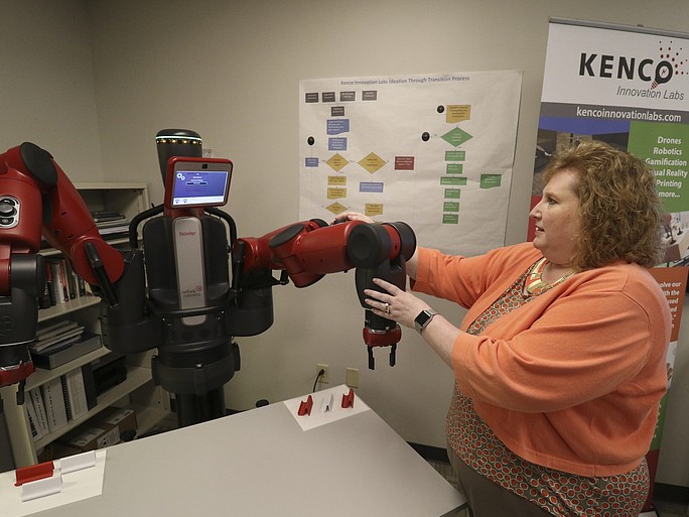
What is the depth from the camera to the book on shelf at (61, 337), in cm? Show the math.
Opposite edges: (31, 347), (85, 328)
True size across the line of sight ~ 27.5 cm
Size in the image = sqrt((85 - 31)**2 + (347 - 328)**2) = 57 px
Focal length ~ 410 px
Depth = focal length * true size / size in the image = 410 * 27.5 / 57 = 197.8 cm
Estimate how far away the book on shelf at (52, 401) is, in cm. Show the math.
Opposite edges: (50, 381), (59, 428)
True size across the line of sight ~ 23.1 cm
Size in the image = sqrt((59 - 50)**2 + (428 - 381)**2) = 48 px
Depth = focal length * true size / size in the image = 410 * 23.1 / 48 = 197.3 cm
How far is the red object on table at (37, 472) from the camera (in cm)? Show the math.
Opposite edges: (15, 478), (54, 468)
True size across the line of sight ~ 10.6 cm
Size in the image = sqrt((54 - 15)**2 + (478 - 468)**2) = 40 px
Depth = focal length * true size / size in the image = 410 * 10.6 / 40 = 108.7 cm
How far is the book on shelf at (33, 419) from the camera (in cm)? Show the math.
Opposite edges: (26, 393), (39, 439)
True size across the line of sight ~ 21.8 cm
Size in the image = sqrt((39 - 26)**2 + (439 - 393)**2) = 48 px
Depth = focal length * true size / size in the image = 410 * 21.8 / 48 = 186.2 cm
